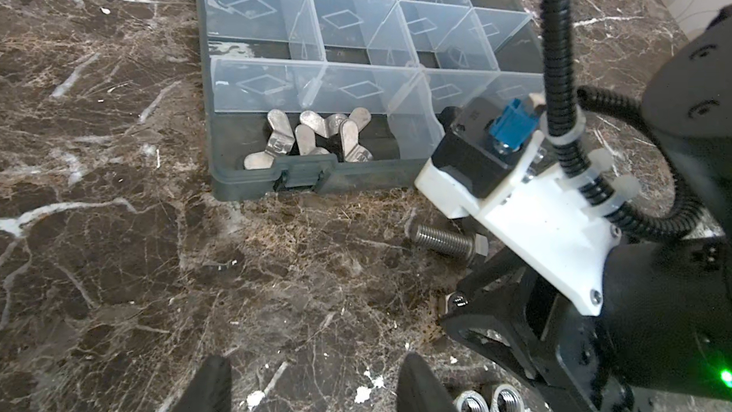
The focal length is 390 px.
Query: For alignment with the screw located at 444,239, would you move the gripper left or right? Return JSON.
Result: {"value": "right"}
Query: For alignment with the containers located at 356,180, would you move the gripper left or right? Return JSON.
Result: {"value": "right"}
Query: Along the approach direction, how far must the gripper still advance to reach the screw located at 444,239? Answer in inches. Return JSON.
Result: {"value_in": 6.2}
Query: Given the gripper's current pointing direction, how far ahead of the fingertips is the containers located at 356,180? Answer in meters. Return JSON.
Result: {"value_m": 0.158}
